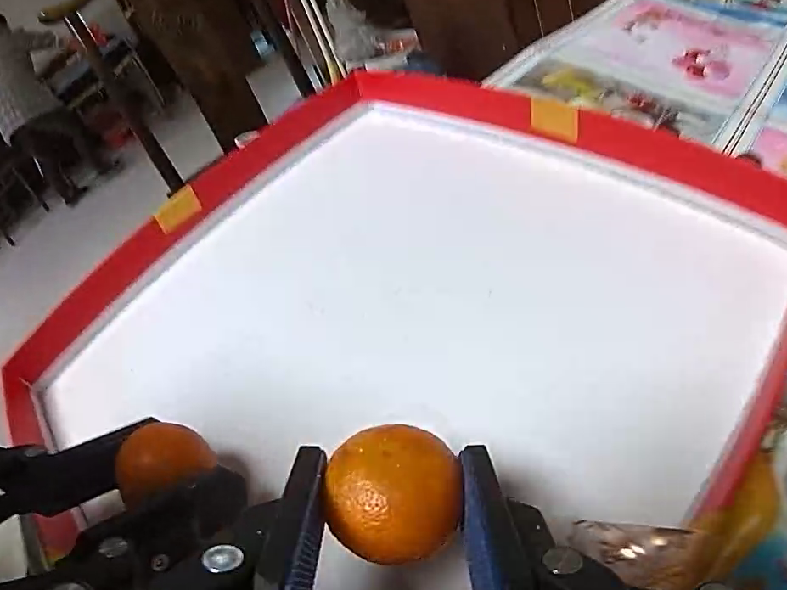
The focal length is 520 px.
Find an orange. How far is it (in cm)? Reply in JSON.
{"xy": [391, 482], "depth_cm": 10.4}
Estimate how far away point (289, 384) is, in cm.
18.5
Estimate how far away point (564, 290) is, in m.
0.176
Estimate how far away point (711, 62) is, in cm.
26.0
